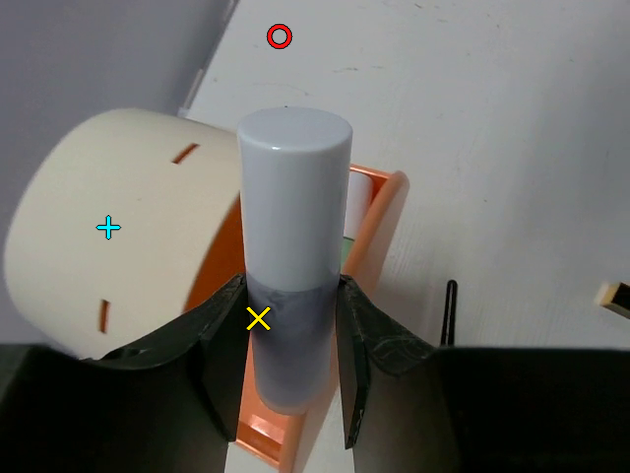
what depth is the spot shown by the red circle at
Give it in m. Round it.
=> about 0.58 m
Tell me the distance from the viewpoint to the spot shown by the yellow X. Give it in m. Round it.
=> about 0.13 m
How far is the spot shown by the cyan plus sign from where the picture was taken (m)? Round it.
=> about 0.24 m
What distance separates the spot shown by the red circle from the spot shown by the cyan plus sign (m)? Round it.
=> about 0.46 m
